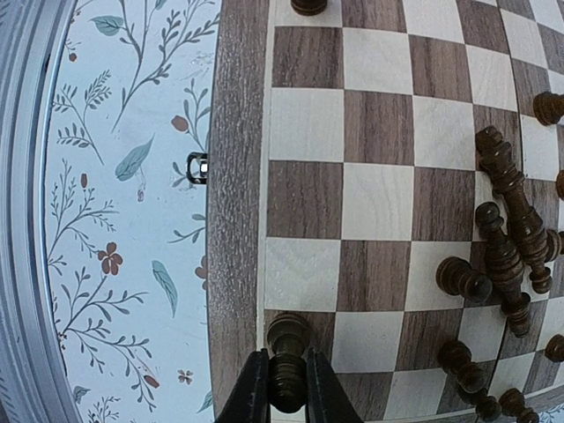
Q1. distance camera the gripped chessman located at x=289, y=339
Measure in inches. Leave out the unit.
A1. 4.1

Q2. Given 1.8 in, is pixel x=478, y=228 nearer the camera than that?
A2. No.

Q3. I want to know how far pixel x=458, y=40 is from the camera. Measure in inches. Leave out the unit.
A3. 4.3

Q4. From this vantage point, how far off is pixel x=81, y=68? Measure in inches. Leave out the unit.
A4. 5.8

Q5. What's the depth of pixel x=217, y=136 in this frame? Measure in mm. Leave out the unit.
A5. 119

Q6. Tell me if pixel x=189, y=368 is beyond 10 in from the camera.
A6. No.

